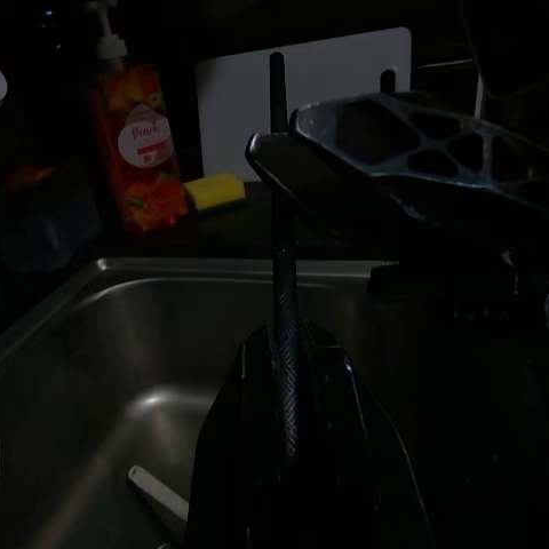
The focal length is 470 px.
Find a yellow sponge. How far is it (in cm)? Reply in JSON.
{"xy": [214, 192], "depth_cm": 63.3}
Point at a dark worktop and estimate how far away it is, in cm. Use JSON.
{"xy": [156, 243], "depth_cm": 57.8}
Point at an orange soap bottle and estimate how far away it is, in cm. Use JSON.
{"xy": [137, 150], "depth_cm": 55.9}
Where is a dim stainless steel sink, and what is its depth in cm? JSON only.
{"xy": [98, 356], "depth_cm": 54.7}
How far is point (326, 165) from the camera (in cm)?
9.4
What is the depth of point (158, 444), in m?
0.559
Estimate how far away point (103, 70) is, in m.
0.528
